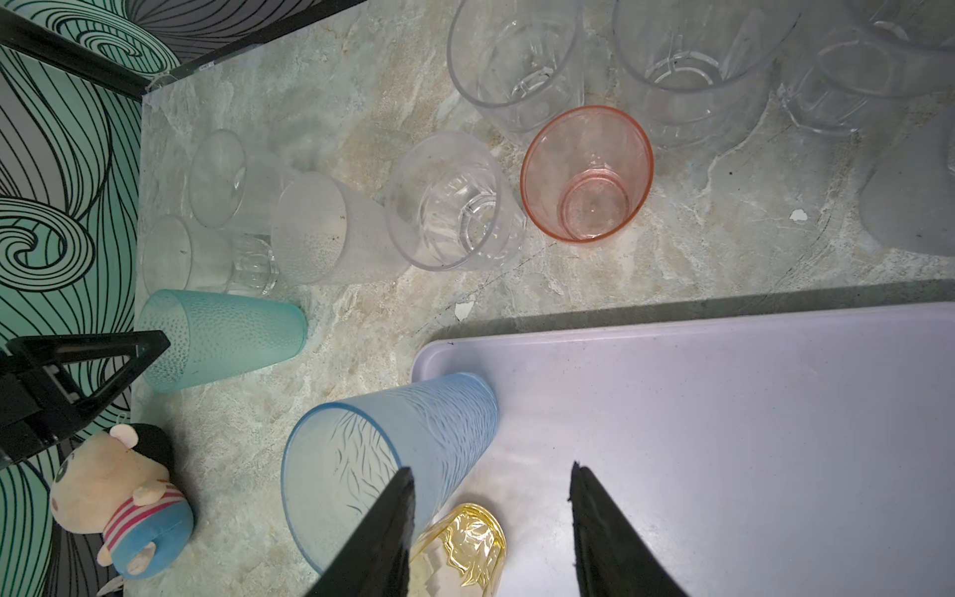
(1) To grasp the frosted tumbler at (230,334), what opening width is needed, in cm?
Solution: 7.0
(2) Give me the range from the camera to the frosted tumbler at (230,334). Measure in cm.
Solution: 29.1
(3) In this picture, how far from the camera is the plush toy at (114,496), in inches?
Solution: 15.0
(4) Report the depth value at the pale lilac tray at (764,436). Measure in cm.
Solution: 21.5
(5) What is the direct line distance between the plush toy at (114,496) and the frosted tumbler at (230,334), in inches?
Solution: 11.3
